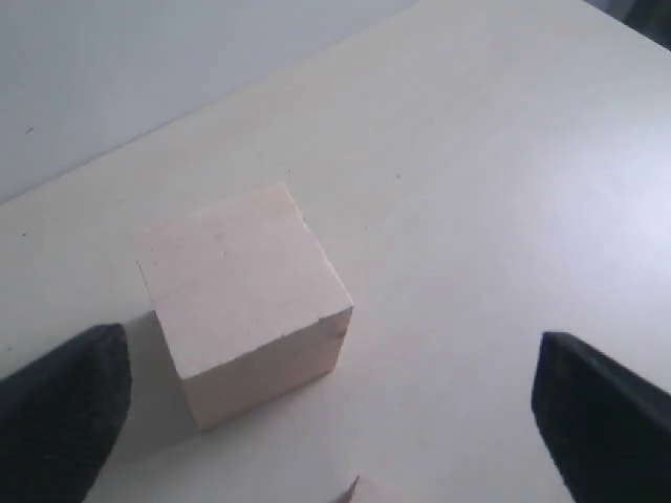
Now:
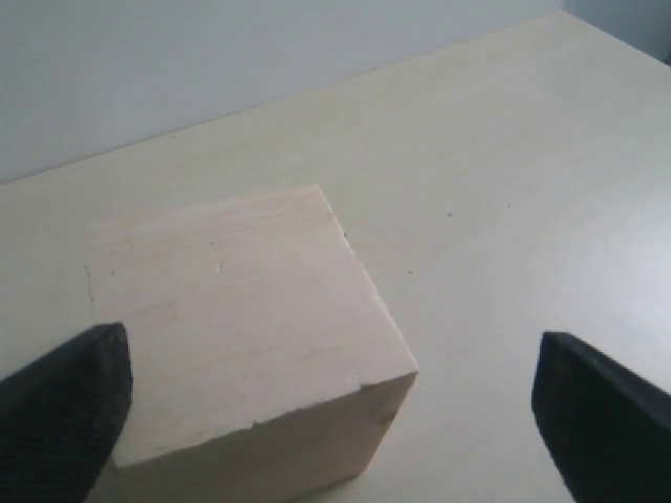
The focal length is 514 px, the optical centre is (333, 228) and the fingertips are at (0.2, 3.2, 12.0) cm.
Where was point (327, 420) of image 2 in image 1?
[302, 340]
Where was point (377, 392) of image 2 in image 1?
[330, 321]
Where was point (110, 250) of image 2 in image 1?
[150, 248]
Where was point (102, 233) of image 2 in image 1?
[143, 236]
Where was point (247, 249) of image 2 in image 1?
[239, 238]
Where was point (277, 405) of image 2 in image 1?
[269, 335]
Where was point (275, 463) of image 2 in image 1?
[274, 369]
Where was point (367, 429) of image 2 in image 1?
[330, 342]
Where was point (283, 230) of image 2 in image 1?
[261, 221]
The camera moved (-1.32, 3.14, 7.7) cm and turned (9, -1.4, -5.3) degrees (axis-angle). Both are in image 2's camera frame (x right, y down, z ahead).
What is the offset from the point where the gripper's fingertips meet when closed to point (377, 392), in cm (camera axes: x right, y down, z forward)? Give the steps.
Same point in image 1: (330, 321)
Lens distortion: small
Corrected for the turn = (330, 321) rotated by (-9, 1.4, 5.3) degrees = (330, 407)
Shift in x = 330 - 377 = -47 px
Pixels from centre = 330 - 333 = -3 px
Depth = (focal length * move right - pixels from centre * move ahead) / shift = (514 * (-1.32) - (-3) * 7.7) / (-47) = (-678.48 - (-23.1)) / (-47) = -655.38 / (-47) = 13.9 cm
Right of the camera = (x - centre x) * depth / focal length = (377 - 333) * 13.9 / 514 = 1.2 cm
Down from the camera = (y - centre y) * depth / focal length = (392 - 228) * 13.9 / 514 = 4.4 cm
From the fingertips = (right, down, depth) - fingertips = (1.2, 4.4, 13.9) - (0.2, 3.2, 12.0) = (1.0, 1.2, 1.9) cm
Is that point where the fingertips would close? no
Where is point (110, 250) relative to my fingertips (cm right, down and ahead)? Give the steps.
Same point in image 1: (150, 248)
Lens distortion: small
Corrected for the turn = (150, 248) rotated by (-9, 1.4, 5.3) degrees = (156, 313)
Shift in y = 313 - 250 = 63 px
Pixels from centre = 313 - 228 = 85 px
Depth = (focal length * move down - pixels from centre * move ahead) / shift = (514 * 3.14 - 85 * 7.7) / 63 = (1613.96 - 654.5) / 63 = 959.46 / 63 = 15.2 cm
Right of the camera = (x - centre x) * depth / focal length = (110 - 333) * 15.2 / 514 = -6.6 cm
Down from the camera = (y - centre y) * depth / focal length = (250 - 228) * 15.2 / 514 = 0.7 cm
From the fingertips = (right, down, depth) - fingertips = (-6.6, 0.7, 15.2) - (0.2, 3.2, 12.0) = (-6.8, -2.5, 3.2) cm
Is that point where the fingertips would close? no
